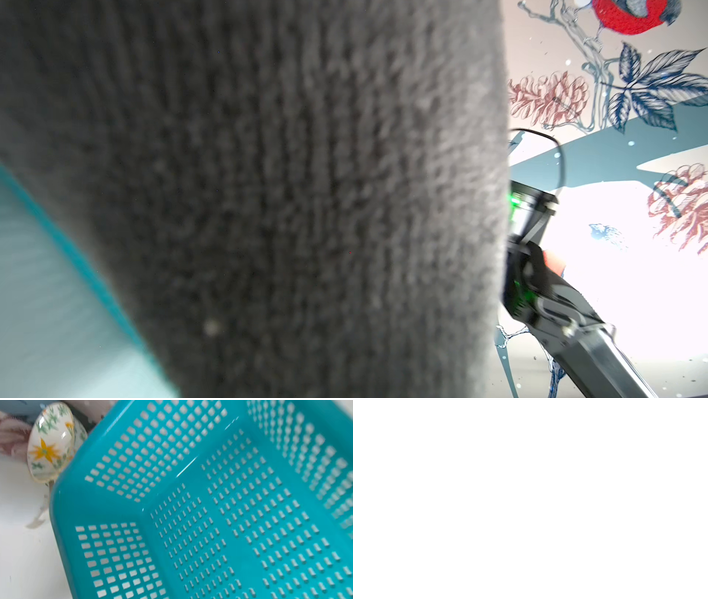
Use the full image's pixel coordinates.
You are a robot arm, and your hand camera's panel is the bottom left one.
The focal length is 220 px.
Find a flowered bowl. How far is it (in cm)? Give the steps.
Pixel: (52, 443)
Edge pixels: (31, 472), (72, 412)
Span in the image = sqrt((72 - 31)^2 + (472 - 412)^2) = 73 px
Real span ≈ 11.2 cm
Depth = focal length * real span / span in the image = 220 * 11.2 / 73 = 33.8 cm
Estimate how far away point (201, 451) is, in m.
0.284
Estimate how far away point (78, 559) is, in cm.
21.6
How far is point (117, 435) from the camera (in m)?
0.228
